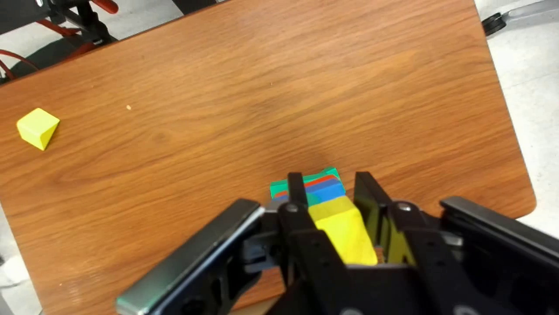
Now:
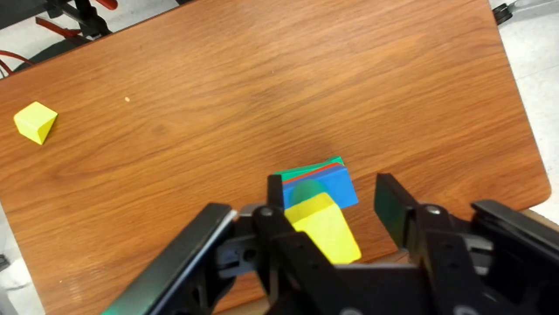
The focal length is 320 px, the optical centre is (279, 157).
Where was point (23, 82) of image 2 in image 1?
[26, 88]
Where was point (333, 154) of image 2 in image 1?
[328, 164]
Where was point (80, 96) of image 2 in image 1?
[82, 103]
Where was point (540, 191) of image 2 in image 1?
[526, 203]
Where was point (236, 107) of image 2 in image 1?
[235, 117]
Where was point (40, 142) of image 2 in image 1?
[42, 148]
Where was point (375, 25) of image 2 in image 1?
[371, 40]
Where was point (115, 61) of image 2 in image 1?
[117, 70]
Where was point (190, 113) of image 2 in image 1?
[190, 122]
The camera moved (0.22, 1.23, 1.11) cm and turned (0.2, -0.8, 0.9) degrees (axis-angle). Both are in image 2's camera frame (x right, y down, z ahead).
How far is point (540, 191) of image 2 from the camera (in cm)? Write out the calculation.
In image 1: (526, 203)
Lens distortion: small
Without the rotation = (526, 203) rotated by (-0.2, 0.8, -0.9) degrees = (534, 201)
Shift in y = 201 − 191 = 10 px
Pixels from centre = 201 − 157 = 44 px
Depth = (focal length × move down − pixels from centre × move ahead) ÷ shift = (320 × 1.23 − 44 × 1.11) ÷ 10 = (393.6 − 48.84) ÷ 10 = 344.76 ÷ 10 = 34.5 cm
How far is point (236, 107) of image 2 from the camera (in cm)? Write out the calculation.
In image 1: (235, 117)
Lens distortion: small
Without the rotation = (235, 117) rotated by (-0.2, 0.8, -0.9) degrees = (239, 119)
Shift in y = 119 − 107 = 12 px
Pixels from centre = 119 − 157 = -38 px
Depth = (focal length × move down − pixels from centre × move ahead) ÷ shift = (320 × 1.23 − (-38) × 1.11) ÷ 12 = (393.6 − (-42.18)) ÷ 12 = 435.78 ÷ 12 = 36.3 cm
